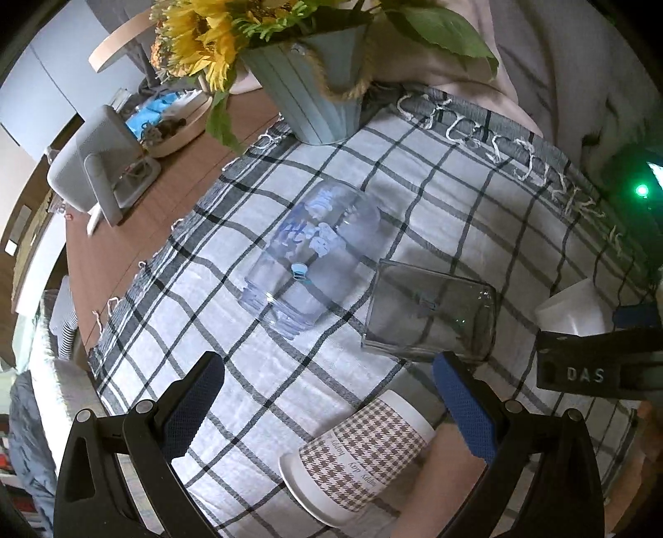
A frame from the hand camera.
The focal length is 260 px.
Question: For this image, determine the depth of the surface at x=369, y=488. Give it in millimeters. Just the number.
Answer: 116

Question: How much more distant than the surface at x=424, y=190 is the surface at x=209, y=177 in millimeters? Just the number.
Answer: 76

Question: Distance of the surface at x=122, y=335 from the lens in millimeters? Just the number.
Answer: 247

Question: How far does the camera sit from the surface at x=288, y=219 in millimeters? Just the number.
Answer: 186

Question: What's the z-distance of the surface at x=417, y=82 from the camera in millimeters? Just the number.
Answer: 253

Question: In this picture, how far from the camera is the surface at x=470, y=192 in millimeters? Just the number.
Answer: 238

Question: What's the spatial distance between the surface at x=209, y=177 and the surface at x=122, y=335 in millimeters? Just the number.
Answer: 255

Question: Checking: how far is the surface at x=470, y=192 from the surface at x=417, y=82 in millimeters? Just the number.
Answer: 176

